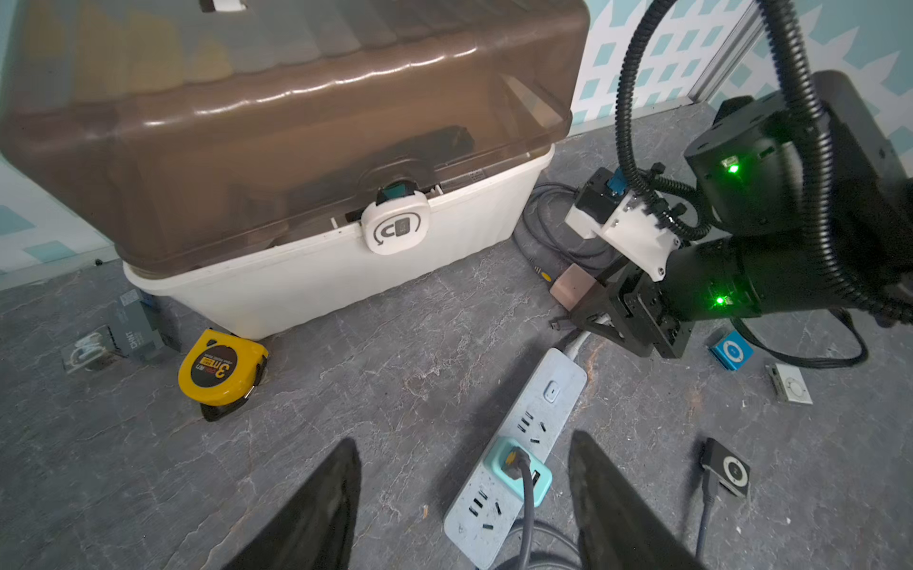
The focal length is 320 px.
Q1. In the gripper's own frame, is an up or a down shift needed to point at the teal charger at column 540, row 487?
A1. Down.

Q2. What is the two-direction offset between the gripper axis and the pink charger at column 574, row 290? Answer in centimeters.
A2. 13.7 cm right; 10.2 cm down.

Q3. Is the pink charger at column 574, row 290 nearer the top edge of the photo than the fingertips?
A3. Yes.

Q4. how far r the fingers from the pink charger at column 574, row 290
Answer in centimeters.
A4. 32.4 cm.

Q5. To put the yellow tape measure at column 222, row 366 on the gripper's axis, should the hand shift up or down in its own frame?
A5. Down.

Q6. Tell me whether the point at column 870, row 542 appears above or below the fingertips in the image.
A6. Below.

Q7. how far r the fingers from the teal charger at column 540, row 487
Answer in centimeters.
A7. 22.4 cm.

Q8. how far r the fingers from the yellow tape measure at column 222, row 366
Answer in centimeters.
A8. 29.3 cm.

